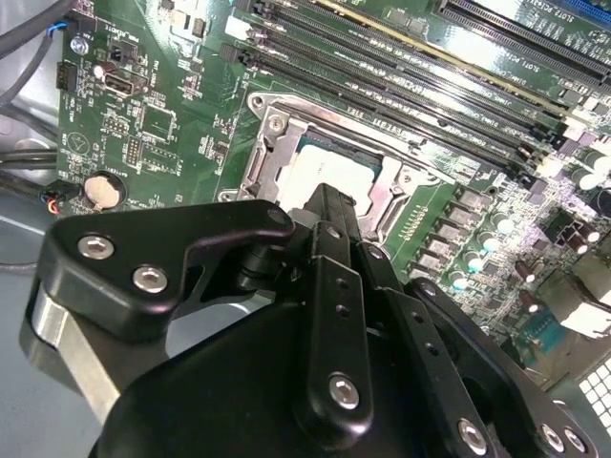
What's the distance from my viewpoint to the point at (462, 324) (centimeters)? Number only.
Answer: 10.7
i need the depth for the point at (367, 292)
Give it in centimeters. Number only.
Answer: 10.7
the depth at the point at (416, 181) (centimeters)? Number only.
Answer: 19.2
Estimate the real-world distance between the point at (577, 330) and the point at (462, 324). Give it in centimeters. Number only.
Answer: 13.4
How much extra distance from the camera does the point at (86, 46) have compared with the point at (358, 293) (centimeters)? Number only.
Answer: 8.7
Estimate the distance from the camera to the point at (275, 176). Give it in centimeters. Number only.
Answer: 19.5
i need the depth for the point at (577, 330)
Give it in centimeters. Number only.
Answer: 19.5
